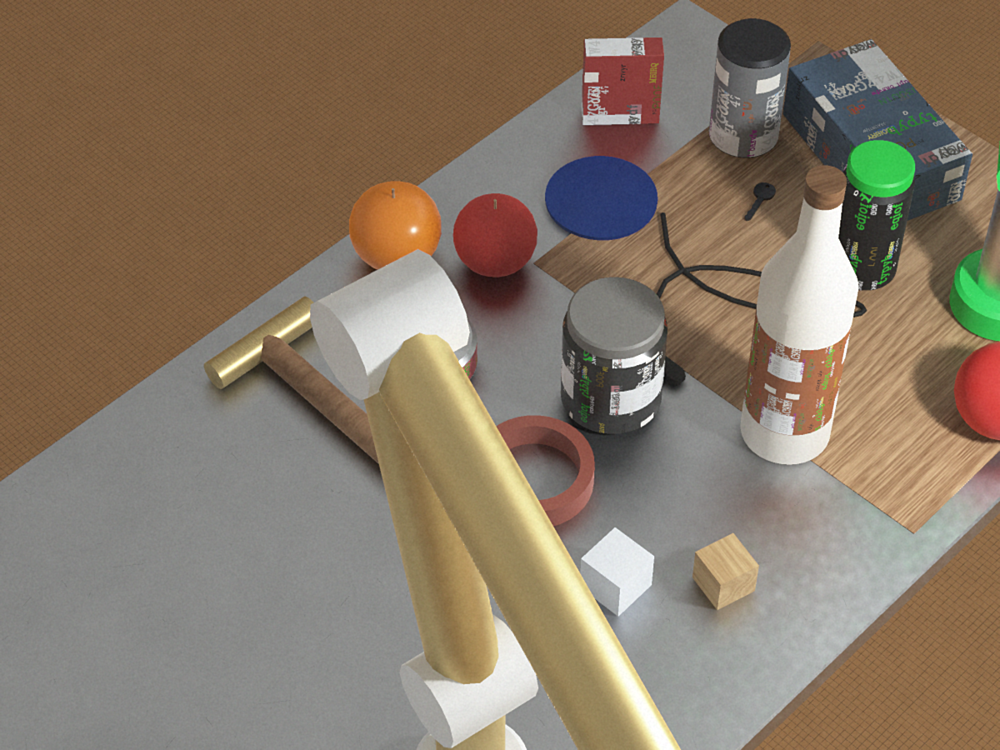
Figure out whether the bottle near 801,332 or the can near 749,87 is nearer the camera. Tell me briefly.
The bottle, it seems.
How far into the scene is the coaster near 601,197, counting from the camera? No need to be exact. Answer in a sentence.
That's 2.0 metres.
Depth to the jar near 613,355, please. No need to be exact. Tell me briefly.
1.7 metres.
Depth ordering question: the spot at 467,302 in front of the spot at 782,280 relative to the camera? Write 1 for yes and 0 for no.
0
For the spot at 257,167 and the spot at 962,432, which is farther from the camera? Answer in a sentence.
The spot at 257,167 is the more distant one.
What depth would a depth sensor at the camera report for the spot at 416,632? No need to be exact. Answer in a sentence.
It's 1.7 metres away.
how far away is the spot at 352,267 from the camera in this shot
No need to be exact. Tell me briefly.
Somewhere near 1.9 metres.
Give the depth of the spot at 905,71 relative to the camera. No need to be exact. Answer in a sentence.
The depth is 3.3 metres.
